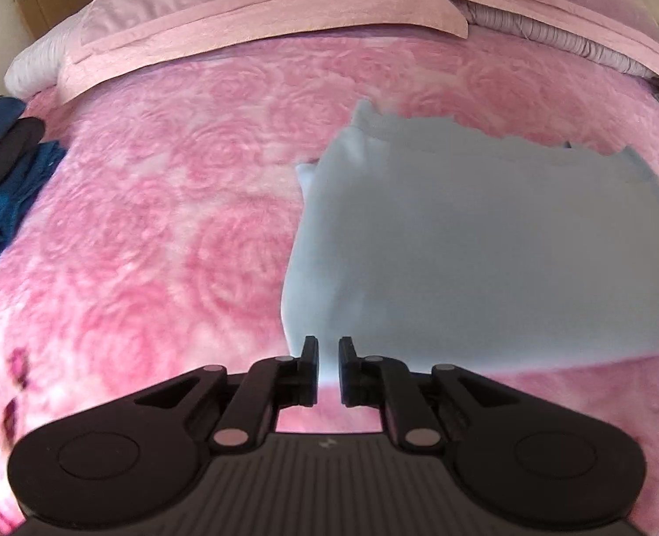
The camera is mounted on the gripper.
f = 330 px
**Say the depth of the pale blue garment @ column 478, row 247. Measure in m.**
0.240 metres

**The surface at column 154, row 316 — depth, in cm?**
23.4 centimetres

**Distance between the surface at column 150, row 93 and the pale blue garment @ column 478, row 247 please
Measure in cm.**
52.8 centimetres

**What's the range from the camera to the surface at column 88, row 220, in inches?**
11.6 inches

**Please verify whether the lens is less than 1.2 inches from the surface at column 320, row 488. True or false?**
false

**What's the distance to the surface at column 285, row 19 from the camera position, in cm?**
41.0 centimetres

